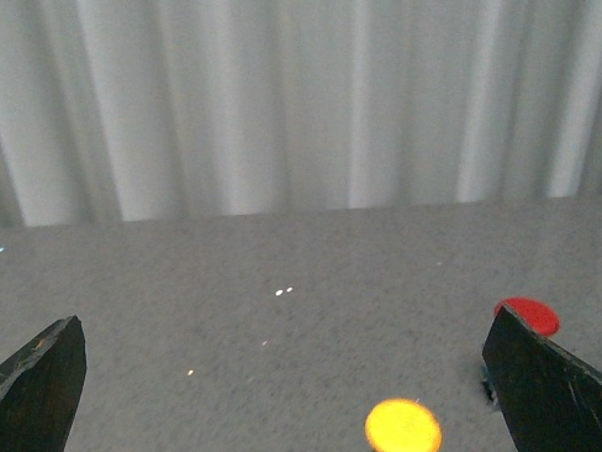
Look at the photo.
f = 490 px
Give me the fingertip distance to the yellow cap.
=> 7.8 inches
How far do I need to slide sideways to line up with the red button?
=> right by 7.5 inches
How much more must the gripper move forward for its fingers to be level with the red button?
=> 6.6 inches
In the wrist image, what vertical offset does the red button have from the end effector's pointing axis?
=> down by 5.7 inches
